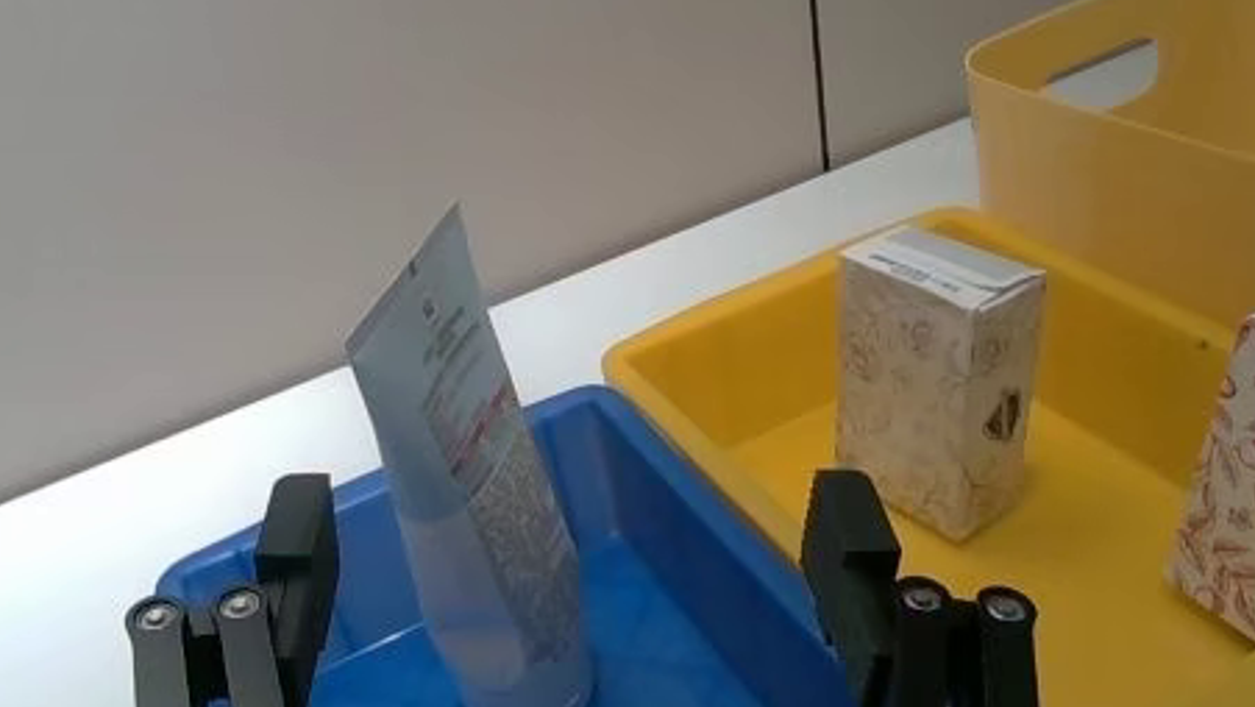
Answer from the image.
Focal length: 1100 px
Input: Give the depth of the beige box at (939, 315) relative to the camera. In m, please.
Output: 0.346 metres
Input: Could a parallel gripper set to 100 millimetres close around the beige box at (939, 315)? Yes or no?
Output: Yes
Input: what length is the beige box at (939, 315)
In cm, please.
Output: 9.9 centimetres
